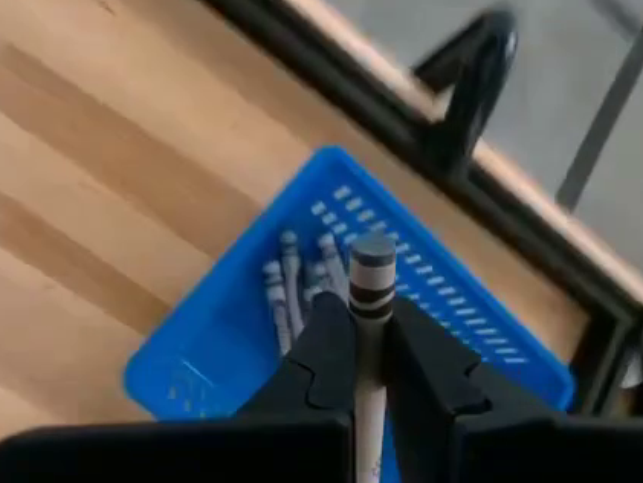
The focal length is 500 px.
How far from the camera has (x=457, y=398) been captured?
0.208 feet

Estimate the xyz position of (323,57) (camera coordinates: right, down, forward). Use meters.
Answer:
(0.001, -0.090, 0.241)

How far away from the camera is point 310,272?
23.6cm

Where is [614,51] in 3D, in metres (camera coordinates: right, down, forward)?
(0.950, -0.616, 1.560)

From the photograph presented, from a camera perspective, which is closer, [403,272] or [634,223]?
[403,272]

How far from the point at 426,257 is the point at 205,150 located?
0.371 feet

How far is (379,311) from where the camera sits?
0.299ft

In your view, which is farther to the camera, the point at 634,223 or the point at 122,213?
the point at 634,223

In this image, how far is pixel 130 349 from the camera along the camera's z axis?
21.5cm

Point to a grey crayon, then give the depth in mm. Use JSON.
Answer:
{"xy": [368, 286], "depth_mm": 89}

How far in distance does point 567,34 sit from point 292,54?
1.582m

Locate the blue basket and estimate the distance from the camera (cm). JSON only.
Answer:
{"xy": [202, 372], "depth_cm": 22.1}

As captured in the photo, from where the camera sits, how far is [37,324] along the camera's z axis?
204mm

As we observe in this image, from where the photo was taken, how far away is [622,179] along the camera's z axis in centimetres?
151.2

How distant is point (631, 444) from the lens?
3.4 centimetres

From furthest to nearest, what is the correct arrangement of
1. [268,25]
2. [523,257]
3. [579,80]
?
[579,80]
[523,257]
[268,25]

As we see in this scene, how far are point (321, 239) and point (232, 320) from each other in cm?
5.6

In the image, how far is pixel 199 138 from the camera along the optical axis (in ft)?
0.761

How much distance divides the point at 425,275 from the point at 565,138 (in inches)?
56.95
